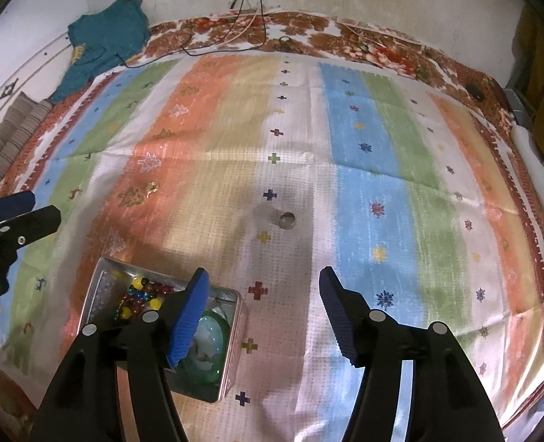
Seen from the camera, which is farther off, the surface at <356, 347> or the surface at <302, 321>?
Out of the surface at <356, 347> and the surface at <302, 321>, the one further from the camera is the surface at <302, 321>.
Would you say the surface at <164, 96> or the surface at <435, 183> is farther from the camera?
Of the surface at <164, 96> and the surface at <435, 183>, the one sitting further away is the surface at <164, 96>.
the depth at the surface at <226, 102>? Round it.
The camera is separated from the surface at <226, 102> by 0.37m.
